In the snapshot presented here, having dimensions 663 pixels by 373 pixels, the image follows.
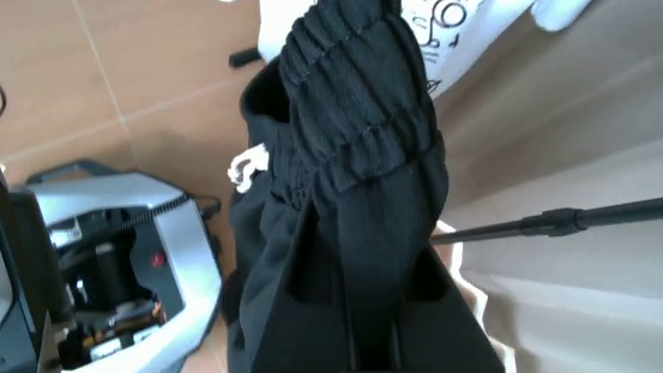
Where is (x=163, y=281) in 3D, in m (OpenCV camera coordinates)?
(-0.402, 0.226, 0.902)

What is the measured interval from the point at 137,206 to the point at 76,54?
665mm

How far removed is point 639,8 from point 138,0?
54.41 inches

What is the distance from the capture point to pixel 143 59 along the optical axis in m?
1.263

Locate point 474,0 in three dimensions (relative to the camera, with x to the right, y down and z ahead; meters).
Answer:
(0.195, -0.255, 0.538)

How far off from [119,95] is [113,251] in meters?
0.558

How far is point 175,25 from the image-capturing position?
4.287 feet

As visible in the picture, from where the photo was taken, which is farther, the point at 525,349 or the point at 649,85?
the point at 525,349

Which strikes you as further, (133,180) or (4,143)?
(4,143)

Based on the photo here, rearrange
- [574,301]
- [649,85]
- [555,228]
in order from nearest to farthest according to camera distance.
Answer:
1. [555,228]
2. [649,85]
3. [574,301]

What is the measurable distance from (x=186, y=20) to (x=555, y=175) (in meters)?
1.225

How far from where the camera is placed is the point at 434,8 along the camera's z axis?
0.587 m

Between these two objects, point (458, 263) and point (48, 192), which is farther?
point (458, 263)

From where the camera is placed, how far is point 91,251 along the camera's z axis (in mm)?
924

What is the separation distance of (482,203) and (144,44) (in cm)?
116.4

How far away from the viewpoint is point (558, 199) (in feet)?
2.394

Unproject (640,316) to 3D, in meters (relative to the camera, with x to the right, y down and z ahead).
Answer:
(0.529, 0.222, 0.658)

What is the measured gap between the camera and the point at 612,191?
0.611m

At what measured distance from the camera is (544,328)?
94.6cm

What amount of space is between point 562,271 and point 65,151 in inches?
54.24

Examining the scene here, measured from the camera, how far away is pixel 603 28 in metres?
0.512

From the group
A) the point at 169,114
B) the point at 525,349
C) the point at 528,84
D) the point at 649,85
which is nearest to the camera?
the point at 649,85

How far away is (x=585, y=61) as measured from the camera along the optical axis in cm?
57.8
